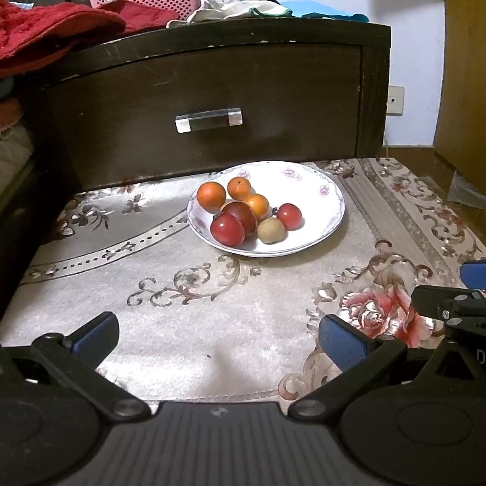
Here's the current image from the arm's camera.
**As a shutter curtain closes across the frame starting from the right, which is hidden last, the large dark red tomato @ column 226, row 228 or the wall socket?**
the large dark red tomato

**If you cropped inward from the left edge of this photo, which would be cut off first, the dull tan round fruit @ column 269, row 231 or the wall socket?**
the dull tan round fruit

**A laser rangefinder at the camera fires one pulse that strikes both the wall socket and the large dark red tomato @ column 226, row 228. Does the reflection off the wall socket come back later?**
yes

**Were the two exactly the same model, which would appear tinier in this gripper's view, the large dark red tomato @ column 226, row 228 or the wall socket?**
the wall socket

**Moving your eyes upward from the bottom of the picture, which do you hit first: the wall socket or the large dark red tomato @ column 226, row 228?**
the large dark red tomato

